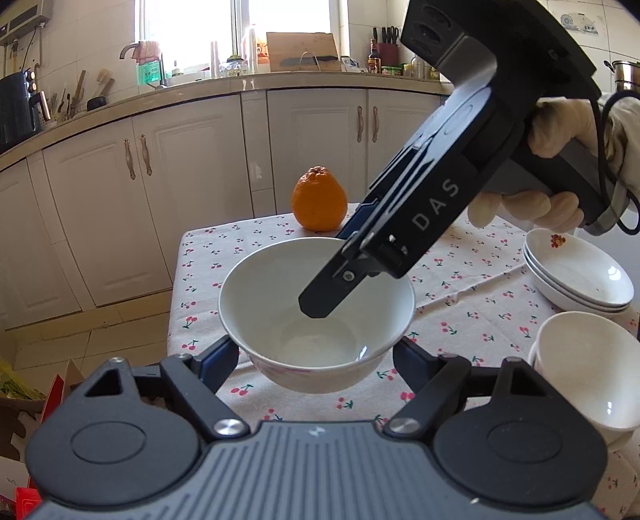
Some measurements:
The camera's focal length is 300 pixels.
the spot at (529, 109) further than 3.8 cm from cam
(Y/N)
Y
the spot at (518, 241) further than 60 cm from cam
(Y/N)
N
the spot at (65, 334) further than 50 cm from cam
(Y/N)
Y
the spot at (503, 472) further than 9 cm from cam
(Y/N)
N
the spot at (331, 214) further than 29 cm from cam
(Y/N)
Y
